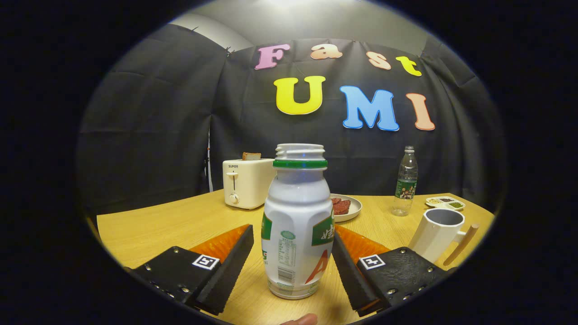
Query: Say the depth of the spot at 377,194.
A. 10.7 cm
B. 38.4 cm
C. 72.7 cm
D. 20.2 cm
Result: C
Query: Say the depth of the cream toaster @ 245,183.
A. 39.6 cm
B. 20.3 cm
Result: A
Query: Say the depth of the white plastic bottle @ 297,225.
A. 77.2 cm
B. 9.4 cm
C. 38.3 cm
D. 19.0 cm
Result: B
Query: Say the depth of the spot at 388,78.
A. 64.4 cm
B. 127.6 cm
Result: A
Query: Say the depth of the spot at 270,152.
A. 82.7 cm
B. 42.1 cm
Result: A
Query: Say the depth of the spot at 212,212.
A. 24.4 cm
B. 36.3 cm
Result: B
